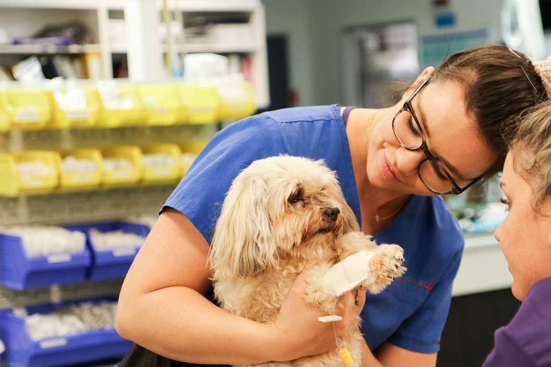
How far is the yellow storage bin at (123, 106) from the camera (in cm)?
310.9
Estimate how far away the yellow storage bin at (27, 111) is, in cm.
291.8
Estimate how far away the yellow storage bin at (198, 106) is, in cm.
329.3
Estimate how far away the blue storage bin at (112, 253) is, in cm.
318.6
